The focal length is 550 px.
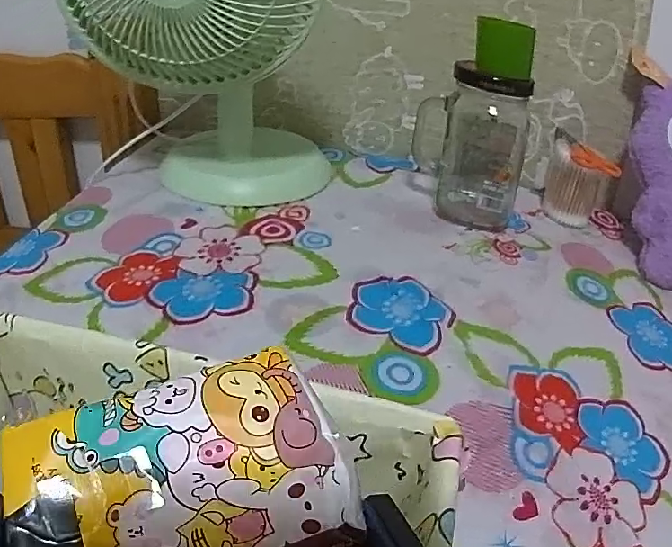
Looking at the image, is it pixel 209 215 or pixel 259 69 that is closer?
pixel 259 69

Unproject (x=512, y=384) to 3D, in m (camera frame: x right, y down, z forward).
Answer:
(0.114, 0.064, 0.333)

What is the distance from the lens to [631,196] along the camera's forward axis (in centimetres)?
54.7

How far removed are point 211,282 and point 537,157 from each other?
40.8 centimetres

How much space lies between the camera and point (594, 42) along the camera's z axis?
516 millimetres

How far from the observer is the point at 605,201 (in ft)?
1.946

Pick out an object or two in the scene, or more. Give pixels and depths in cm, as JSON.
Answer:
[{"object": "small swab jar", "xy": [571, 183], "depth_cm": 52.0}, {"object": "yellow cartoon-printed soft pack", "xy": [190, 480], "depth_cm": 10.0}, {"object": "box", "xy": [378, 408], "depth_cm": 17.1}]

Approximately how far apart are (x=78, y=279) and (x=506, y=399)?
30.9 centimetres

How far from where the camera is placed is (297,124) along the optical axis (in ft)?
2.090

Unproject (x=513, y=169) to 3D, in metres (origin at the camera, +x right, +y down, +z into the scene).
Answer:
(0.161, -0.094, 0.472)

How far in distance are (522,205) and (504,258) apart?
13.0 centimetres

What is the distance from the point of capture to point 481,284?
1.396ft

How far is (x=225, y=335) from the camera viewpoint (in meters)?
0.341

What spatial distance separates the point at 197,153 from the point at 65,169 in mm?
280

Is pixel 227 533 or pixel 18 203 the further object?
pixel 18 203

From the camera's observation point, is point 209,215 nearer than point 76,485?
No

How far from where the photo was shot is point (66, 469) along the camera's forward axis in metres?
0.095

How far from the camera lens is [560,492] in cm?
26.7
